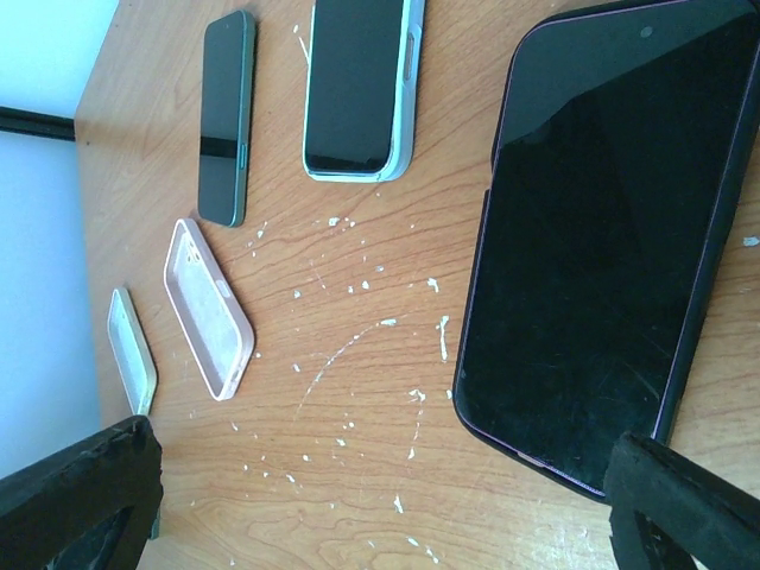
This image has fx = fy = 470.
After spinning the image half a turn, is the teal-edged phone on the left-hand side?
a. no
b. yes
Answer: a. no
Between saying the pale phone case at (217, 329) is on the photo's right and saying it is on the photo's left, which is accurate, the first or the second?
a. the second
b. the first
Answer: a. the second
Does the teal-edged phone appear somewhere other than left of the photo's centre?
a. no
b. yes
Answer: a. no
